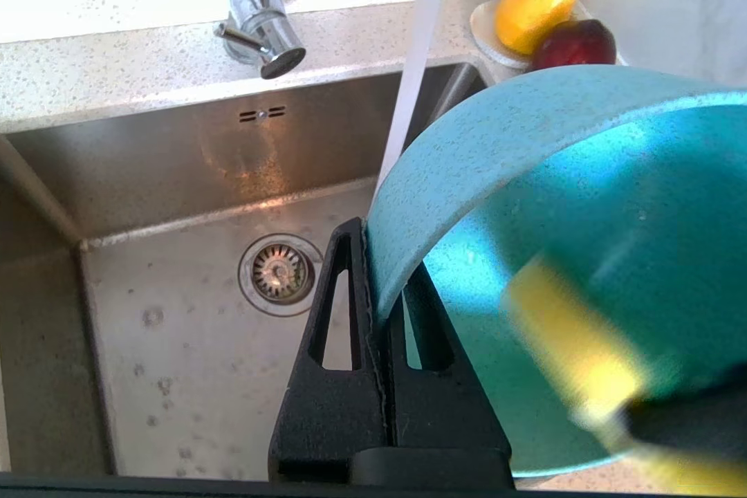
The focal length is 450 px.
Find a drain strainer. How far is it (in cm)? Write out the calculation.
Position in the image: (281, 261)
Opposite edges: (267, 313), (288, 233)
Apparent size = √((288 − 267)² + (313 − 233)²) = 83 px
Real size ≈ 11.1 cm
Depth = focal length × real size / apparent size = 450 × 11.1 / 83 = 60.2 cm
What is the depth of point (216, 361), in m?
0.529
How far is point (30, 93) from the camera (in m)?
0.375
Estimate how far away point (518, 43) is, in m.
0.464
